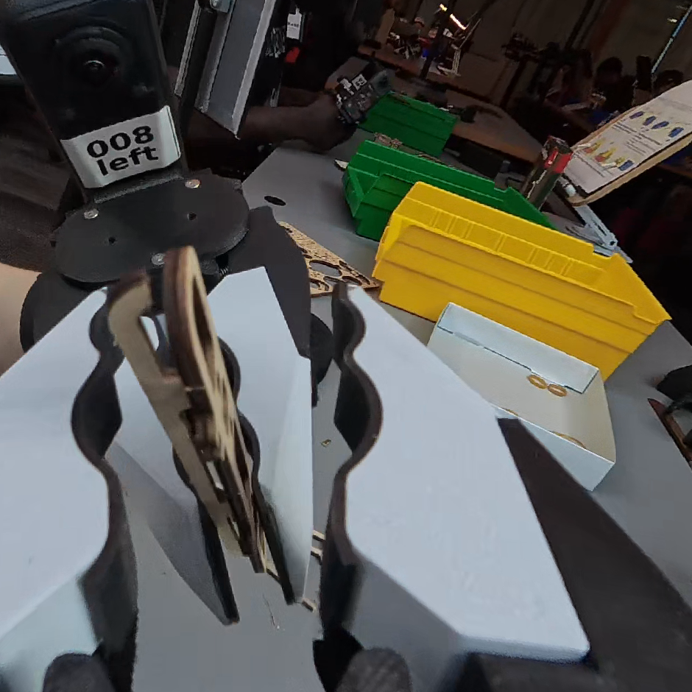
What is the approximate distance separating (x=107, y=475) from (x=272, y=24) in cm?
81.7

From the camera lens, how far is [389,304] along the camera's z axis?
719mm

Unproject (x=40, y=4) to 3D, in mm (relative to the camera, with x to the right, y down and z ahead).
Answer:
(-82, -91, 145)

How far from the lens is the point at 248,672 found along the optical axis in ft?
0.937

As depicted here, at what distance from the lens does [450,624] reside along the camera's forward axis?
0.221 ft

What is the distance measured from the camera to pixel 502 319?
70.9 centimetres

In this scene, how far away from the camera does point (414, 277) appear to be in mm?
695

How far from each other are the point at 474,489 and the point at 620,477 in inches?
21.73

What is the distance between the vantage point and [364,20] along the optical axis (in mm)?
1324

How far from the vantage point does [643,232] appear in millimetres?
4539

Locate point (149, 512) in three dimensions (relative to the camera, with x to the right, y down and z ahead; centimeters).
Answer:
(-5.2, 4.3, 14.6)

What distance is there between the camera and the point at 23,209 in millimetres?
2060

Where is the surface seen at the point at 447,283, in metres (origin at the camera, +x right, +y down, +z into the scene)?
(0.104, -0.071, 0.693)

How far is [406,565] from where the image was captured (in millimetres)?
73
